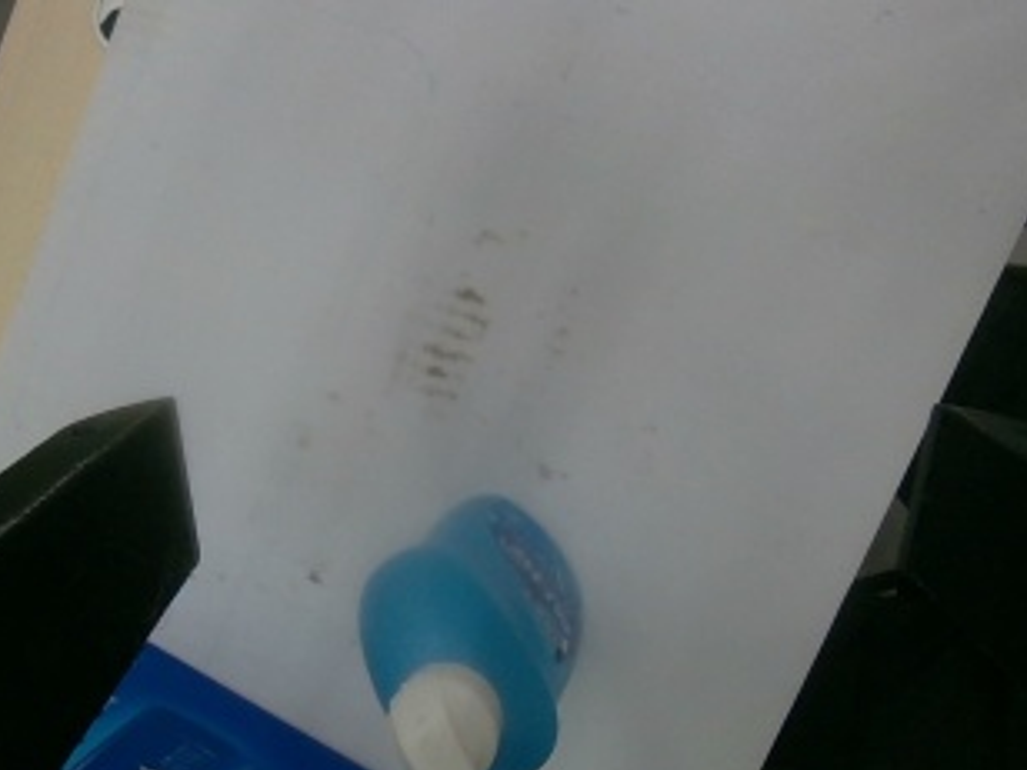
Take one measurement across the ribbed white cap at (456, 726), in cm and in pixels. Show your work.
Physical size: about 2.9 cm
Edges: (406, 752), (498, 706)
Apparent size = sqrt((498 - 406)^2 + (752 - 706)^2) = 103 px
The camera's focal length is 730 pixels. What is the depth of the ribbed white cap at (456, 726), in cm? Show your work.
Distance = focal length * physical size / apparent size = 730 * 2.9 / 103 = 20.6 cm
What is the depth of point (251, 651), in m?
0.417
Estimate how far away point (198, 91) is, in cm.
42.4
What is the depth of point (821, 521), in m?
0.363
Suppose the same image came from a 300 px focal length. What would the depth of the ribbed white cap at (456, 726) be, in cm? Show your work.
Distance = focal length * physical size / apparent size = 300 * 2.9 / 103 = 8.4 cm
